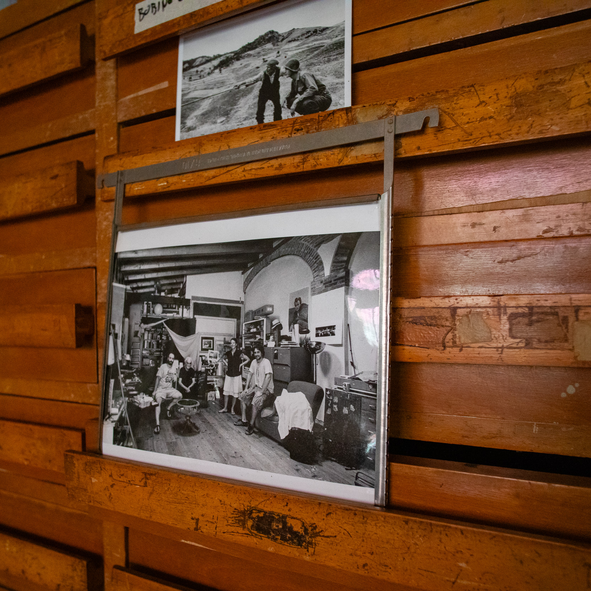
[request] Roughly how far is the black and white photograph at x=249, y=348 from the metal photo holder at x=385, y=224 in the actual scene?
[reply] Close to 13.2 cm.
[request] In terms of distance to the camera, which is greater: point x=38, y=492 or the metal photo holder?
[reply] It's point x=38, y=492.
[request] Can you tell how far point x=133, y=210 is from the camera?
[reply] Looks like 48.5 cm.
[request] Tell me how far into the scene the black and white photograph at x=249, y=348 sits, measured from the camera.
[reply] It's 39.1 cm away.
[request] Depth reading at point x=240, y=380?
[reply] 39.3 cm from the camera.
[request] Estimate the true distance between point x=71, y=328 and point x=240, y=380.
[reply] That's roughly 17.7 cm.
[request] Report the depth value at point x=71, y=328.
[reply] Point x=71, y=328 sits about 47.4 cm away.
